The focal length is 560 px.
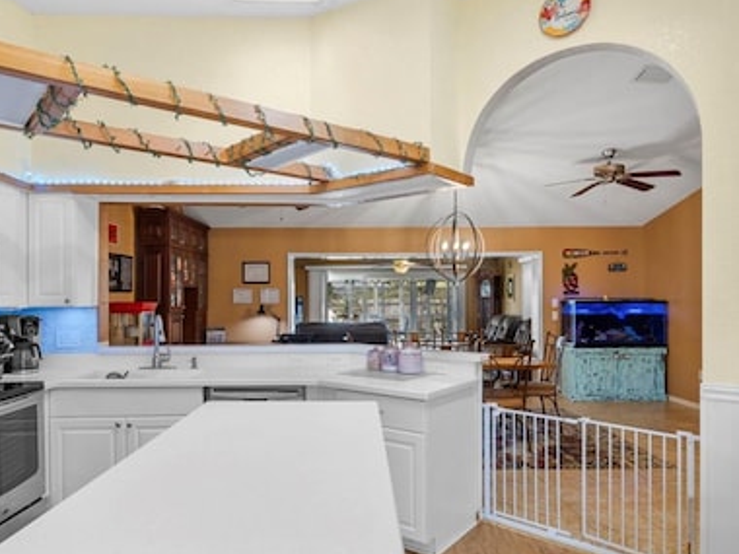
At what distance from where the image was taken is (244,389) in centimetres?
326

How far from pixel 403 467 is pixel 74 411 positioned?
6.37 feet

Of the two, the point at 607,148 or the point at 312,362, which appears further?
the point at 607,148

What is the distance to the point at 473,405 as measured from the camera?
3323mm

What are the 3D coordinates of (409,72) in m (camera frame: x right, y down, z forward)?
(0.22, -1.11, 3.17)

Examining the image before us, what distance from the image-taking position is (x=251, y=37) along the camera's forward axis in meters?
3.55

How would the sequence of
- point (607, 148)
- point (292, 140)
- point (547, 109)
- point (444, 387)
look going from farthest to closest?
point (607, 148) → point (547, 109) → point (444, 387) → point (292, 140)

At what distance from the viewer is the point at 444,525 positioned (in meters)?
2.96

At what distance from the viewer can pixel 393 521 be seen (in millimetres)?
1024

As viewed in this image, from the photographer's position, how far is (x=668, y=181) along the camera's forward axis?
7.25m

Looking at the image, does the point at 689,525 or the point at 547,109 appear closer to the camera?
the point at 689,525

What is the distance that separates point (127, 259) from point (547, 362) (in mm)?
4707

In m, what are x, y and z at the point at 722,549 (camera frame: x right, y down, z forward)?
(1.51, 1.17, 2.33)

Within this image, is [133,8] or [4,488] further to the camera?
[133,8]

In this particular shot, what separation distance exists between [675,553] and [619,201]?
5.96 meters

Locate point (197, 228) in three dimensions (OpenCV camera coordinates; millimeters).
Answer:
(-2403, -656, 7818)

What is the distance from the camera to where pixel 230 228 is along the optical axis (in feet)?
28.2

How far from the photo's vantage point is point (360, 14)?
132 inches

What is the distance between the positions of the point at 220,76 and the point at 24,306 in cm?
184

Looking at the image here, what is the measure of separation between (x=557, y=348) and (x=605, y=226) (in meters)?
2.40

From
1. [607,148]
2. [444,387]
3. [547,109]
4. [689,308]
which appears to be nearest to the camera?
[444,387]

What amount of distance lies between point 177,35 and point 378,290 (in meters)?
8.60

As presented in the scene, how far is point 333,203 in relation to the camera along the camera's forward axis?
388 cm
